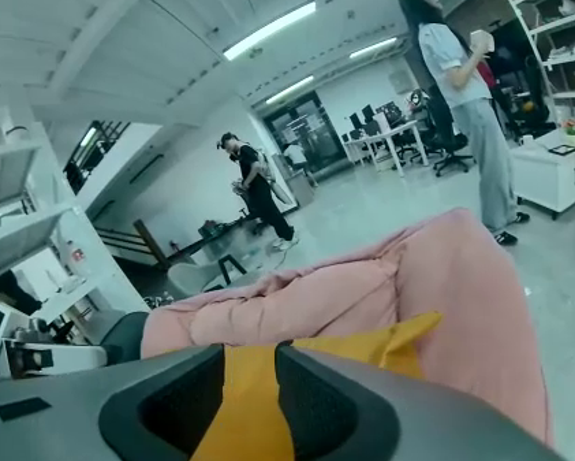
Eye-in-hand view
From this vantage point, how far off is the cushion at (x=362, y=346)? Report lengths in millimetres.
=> 168 millimetres.
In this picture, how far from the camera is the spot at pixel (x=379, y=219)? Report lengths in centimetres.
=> 236.4 centimetres.
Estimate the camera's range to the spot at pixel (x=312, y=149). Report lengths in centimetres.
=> 541.3 centimetres.
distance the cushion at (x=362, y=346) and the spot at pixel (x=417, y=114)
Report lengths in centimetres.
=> 441.8 centimetres.
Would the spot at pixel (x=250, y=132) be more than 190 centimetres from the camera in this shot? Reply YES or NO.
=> YES.
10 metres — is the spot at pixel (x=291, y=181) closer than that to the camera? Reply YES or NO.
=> YES.
